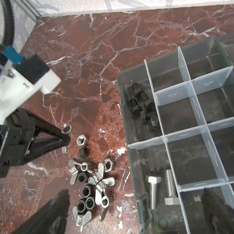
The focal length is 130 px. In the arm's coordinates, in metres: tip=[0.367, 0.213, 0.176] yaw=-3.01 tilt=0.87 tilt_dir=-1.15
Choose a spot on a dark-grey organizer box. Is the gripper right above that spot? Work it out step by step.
Dark-grey organizer box: pixel (123, 115)
Where the gripper would land: (162, 182)
Error right in the picture ≈ -0.055 m
Error up in the picture ≈ 0.108 m
Picture right, in the arm's axes = (cos(yaw), sin(yaw)) = (cos(-3.01), sin(-3.01)) = (-0.991, -0.131)
Picture up, in the arm's axes = (-sin(yaw), cos(yaw)) = (0.131, -0.991)
Move = error right · picture right + error up · picture up = -0.055 · (-0.991, -0.131) + 0.108 · (0.131, -0.991) = (0.069, -0.100) m
Target = tip + move = (0.367, 0.213) + (0.069, -0.100) = (0.436, 0.113) m
Length of the move = √(0.069² + (-0.100)²) = 0.121 m
Lined up (within 0.02 m)? 0.121 ≥ 0.02, so no
